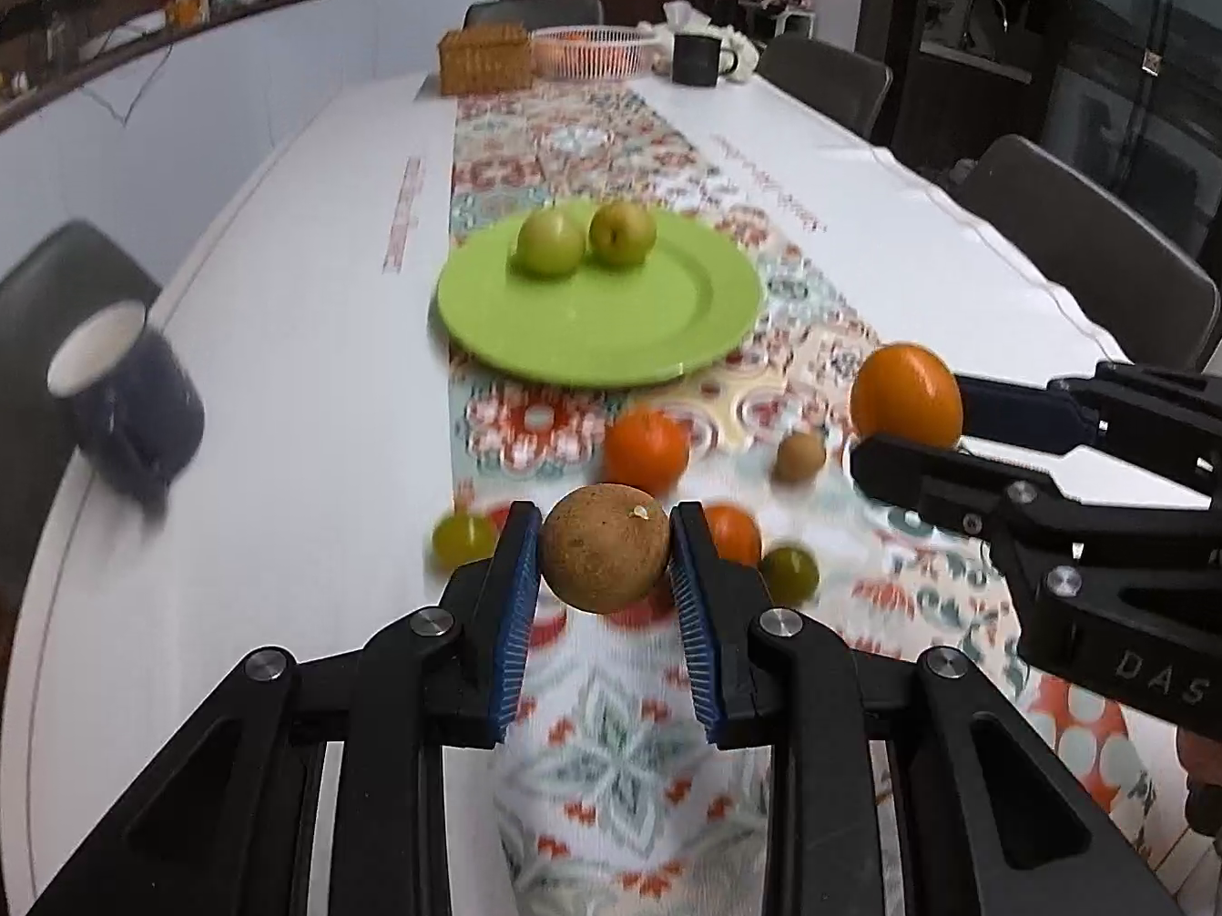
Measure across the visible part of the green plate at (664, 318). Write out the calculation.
Actual size ≈ 20.8 cm
Edge pixels: (438, 304), (761, 295)
Size in the image = √((761 − 438)² + (304 − 295)²) = 323 px
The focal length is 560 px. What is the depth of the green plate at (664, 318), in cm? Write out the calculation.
Distance from the camera = focal length × actual size / size in the image = 560 × 20.8 / 323 = 36.1 cm
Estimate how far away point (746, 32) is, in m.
1.938
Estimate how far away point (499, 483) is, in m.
0.267
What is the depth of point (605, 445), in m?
0.255
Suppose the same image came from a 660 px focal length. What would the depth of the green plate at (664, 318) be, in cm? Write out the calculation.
Distance from the camera = focal length × actual size / size in the image = 660 × 20.8 / 323 = 42.5 cm
